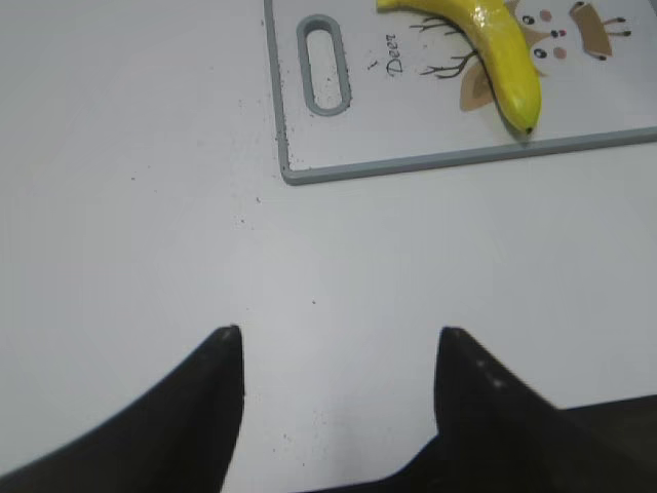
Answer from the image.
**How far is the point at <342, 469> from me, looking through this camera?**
33.4 centimeters

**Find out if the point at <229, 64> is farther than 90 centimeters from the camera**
No

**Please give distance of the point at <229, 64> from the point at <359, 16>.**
13.0 centimeters

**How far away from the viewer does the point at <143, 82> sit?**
46.9 centimeters

